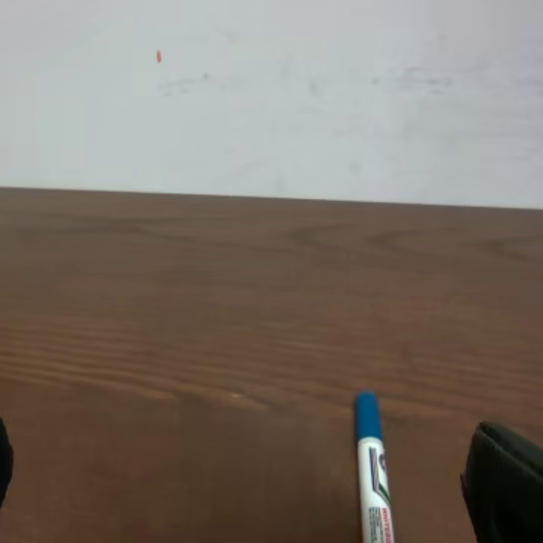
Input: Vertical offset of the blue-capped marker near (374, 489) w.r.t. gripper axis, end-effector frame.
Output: 13.8 centimetres down.
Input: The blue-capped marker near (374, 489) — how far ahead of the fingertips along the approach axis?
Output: 10.5 centimetres in the pointing direction.
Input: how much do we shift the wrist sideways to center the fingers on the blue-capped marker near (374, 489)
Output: It comes to 7.3 centimetres to the right.
